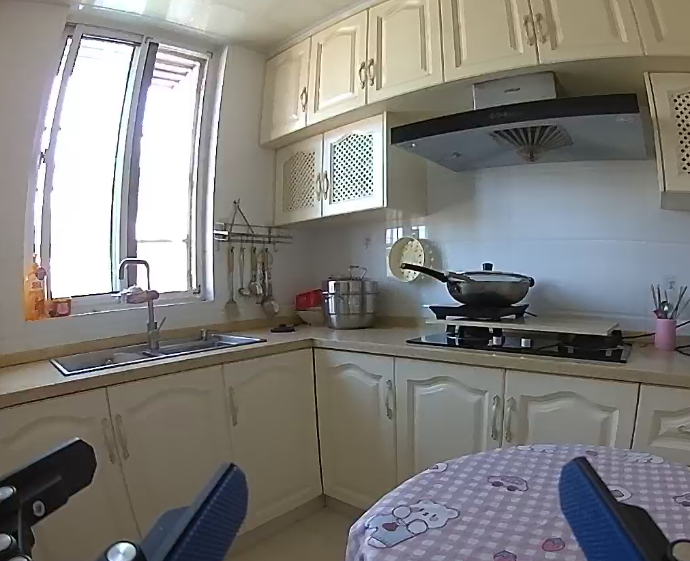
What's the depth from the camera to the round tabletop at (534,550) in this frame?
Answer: Estimated at 37.2 cm.
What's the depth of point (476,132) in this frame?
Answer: Estimated at 137.0 cm.
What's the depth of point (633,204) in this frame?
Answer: Estimated at 136.6 cm.
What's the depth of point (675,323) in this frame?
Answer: Estimated at 114.0 cm.
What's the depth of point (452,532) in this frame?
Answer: Estimated at 43.8 cm.
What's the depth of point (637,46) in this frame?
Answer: Estimated at 97.1 cm.
